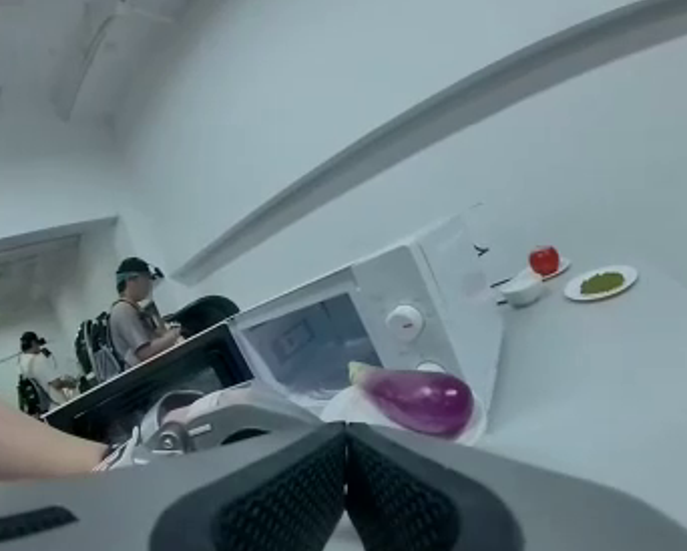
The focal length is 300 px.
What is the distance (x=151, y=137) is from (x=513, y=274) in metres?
2.607

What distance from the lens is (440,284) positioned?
1.098 ft

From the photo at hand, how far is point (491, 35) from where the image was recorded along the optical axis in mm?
946

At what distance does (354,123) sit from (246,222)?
0.929 m

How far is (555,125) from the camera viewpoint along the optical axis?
1.034 metres

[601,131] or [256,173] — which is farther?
[256,173]

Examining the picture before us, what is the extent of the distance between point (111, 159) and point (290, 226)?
191.2 centimetres

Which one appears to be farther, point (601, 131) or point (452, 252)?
point (601, 131)

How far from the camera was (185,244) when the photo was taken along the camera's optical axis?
2.148 m

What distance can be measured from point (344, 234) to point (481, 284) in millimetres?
1195

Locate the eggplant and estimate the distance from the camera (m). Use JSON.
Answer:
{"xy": [418, 399], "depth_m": 0.198}

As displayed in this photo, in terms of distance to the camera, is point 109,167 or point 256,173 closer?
point 256,173

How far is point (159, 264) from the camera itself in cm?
234.9

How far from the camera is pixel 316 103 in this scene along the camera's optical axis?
137.5 cm

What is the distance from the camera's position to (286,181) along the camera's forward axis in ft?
5.191

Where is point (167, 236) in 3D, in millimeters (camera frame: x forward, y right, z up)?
(2233, -1402, 312)

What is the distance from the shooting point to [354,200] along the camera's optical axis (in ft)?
5.122

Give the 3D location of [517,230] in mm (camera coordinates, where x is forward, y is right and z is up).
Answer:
(1236, 775, 204)
